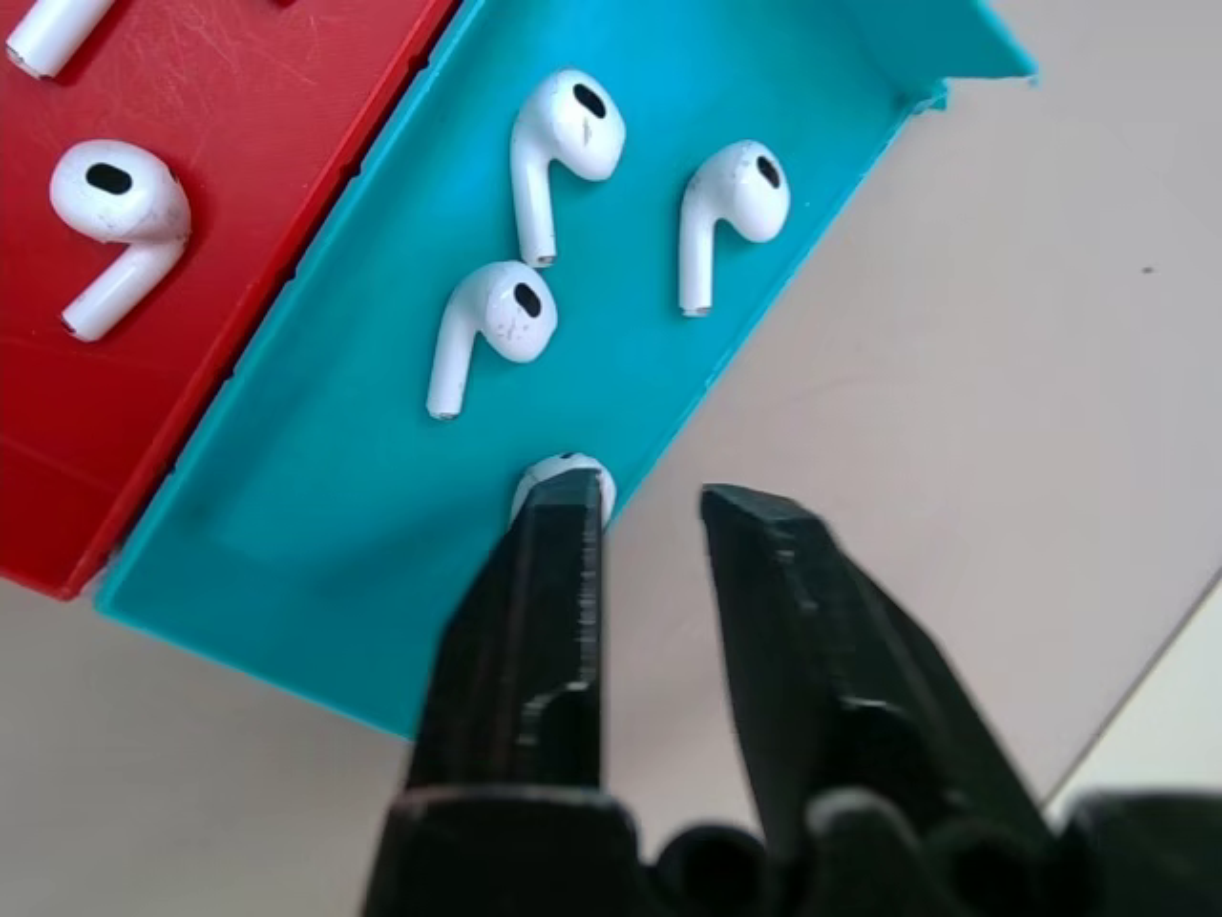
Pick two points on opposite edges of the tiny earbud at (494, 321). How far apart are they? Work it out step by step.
True size ≈ 2.5 cm
Edges: (433, 366), (546, 284)
Apparent size = √((546 − 433)² + (366 − 284)²) = 140 px
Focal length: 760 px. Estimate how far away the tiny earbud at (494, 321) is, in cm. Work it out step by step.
Distance from the camera = focal length × true size ÷ apparent size = 760 × 2.5 ÷ 140 = 13.6 cm
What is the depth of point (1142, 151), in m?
0.16
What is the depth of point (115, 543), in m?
0.11
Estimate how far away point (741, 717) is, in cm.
8.4
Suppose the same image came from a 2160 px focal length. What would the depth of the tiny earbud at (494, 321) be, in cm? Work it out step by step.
Distance from the camera = focal length × true size ÷ apparent size = 2160 × 2.5 ÷ 140 = 38.6 cm
